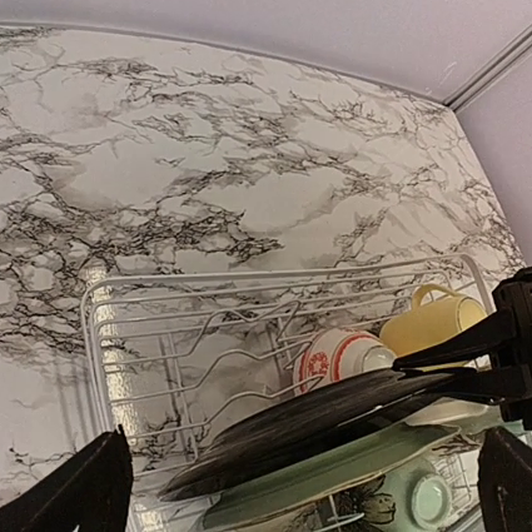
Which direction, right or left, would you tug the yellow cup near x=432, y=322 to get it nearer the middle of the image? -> left
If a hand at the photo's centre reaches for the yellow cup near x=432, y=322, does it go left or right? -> right
